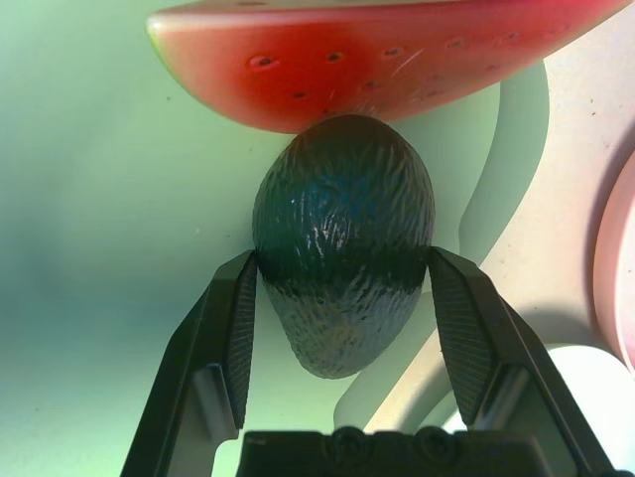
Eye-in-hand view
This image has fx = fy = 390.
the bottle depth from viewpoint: no bottle in view
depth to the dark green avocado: 0.104 m
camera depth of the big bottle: not in view
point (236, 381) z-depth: 0.089 m
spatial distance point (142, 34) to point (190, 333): 0.094 m
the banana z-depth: not in the image
